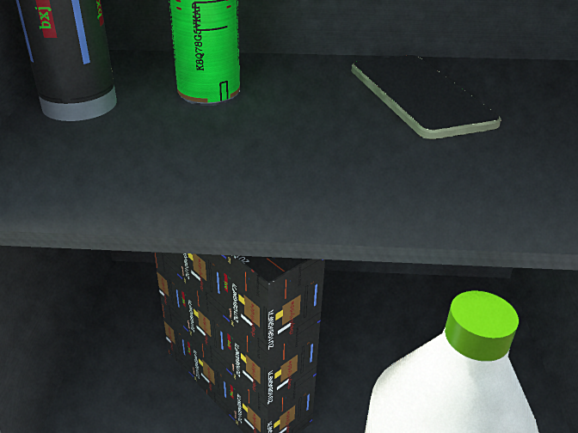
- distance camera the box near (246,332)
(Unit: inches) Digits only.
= 18.4
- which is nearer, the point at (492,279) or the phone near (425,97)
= phone near (425,97)
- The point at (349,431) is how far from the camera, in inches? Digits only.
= 22.3
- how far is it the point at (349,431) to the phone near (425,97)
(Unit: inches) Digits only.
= 12.4
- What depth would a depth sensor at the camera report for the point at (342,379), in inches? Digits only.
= 24.2
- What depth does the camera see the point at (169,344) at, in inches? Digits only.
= 24.4
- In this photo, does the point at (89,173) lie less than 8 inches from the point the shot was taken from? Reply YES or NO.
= NO.
